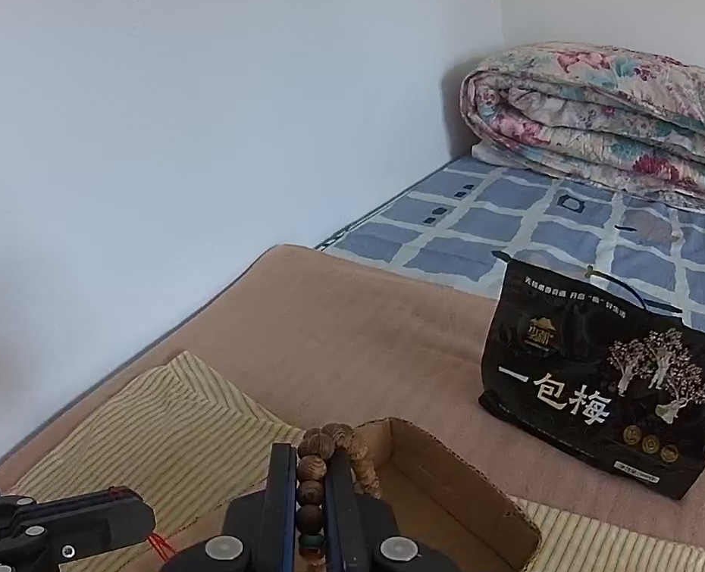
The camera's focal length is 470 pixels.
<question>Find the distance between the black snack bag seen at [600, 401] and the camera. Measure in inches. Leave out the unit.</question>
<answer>14.0</answer>
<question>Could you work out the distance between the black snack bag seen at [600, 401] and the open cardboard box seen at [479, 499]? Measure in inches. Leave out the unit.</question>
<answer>5.7</answer>
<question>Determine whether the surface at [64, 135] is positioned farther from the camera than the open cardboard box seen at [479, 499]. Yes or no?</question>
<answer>yes</answer>
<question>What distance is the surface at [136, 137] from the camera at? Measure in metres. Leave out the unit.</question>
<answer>0.490</answer>
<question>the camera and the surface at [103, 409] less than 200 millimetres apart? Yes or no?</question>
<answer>no</answer>
